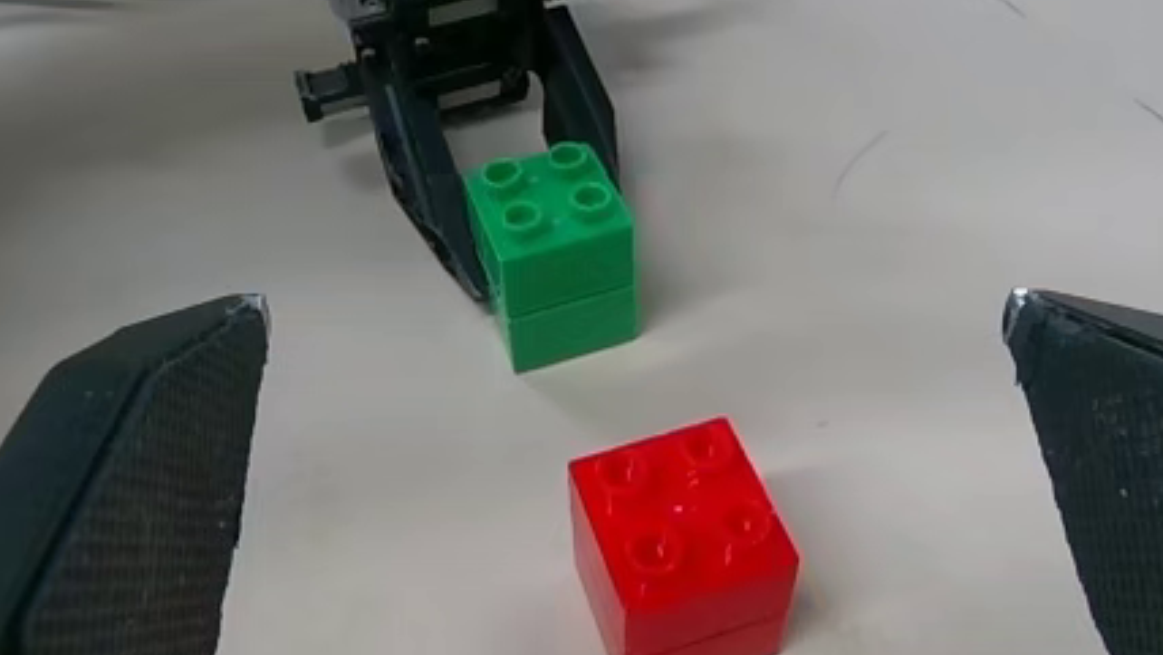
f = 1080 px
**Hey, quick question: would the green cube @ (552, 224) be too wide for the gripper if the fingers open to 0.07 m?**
no

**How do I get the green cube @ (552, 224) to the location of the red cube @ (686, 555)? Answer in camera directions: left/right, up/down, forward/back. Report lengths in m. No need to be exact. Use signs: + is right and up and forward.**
(+0.02, -0.05, -0.06)

